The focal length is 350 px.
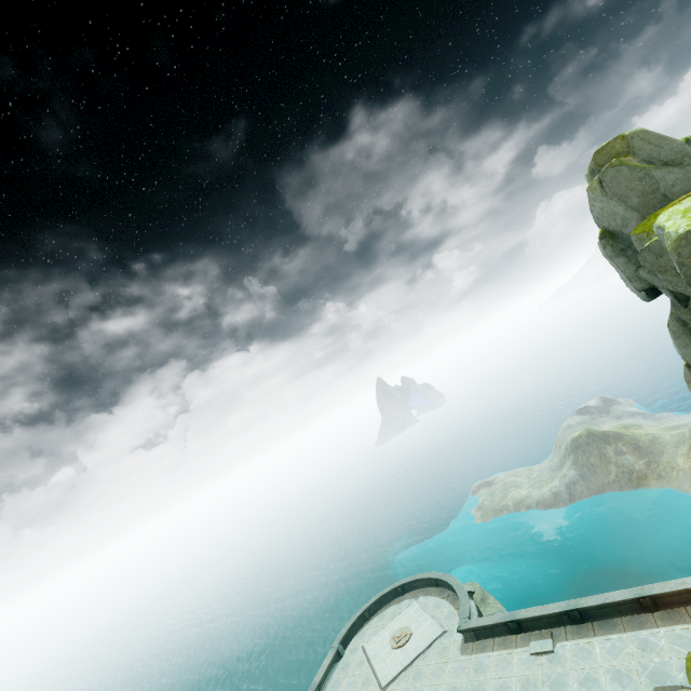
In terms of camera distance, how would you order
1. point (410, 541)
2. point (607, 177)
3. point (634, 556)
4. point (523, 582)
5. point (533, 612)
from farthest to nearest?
point (410, 541) → point (523, 582) → point (634, 556) → point (533, 612) → point (607, 177)

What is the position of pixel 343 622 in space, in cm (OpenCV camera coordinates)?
(-29, 5007, 6247)

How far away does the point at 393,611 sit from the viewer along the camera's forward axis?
3027cm

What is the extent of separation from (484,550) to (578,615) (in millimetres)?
38791

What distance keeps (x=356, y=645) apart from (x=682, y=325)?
106 ft

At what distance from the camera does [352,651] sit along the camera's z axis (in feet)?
93.1

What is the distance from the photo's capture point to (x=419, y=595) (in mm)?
30359

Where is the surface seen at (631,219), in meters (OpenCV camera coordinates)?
(10.58, -4.66, 12.80)

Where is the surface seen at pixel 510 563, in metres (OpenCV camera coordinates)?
(22.52, 29.75, 47.25)

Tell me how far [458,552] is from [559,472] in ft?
69.6

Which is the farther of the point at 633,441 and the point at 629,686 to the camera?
the point at 633,441

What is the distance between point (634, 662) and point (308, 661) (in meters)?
63.9

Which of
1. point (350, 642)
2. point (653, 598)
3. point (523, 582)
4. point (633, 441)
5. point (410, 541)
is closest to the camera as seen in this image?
point (653, 598)

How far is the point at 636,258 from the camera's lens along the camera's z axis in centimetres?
1348

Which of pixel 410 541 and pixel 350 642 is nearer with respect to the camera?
pixel 350 642

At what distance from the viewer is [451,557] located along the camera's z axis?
57.7m

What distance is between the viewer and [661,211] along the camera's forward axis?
11.1 meters

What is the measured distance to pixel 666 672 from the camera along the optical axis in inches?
602

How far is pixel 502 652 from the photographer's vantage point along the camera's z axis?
2067 centimetres

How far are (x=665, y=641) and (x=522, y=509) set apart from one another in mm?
41981

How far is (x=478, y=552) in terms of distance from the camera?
53.9 m

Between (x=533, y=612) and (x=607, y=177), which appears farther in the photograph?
(x=533, y=612)

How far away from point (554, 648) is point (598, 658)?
7.67ft
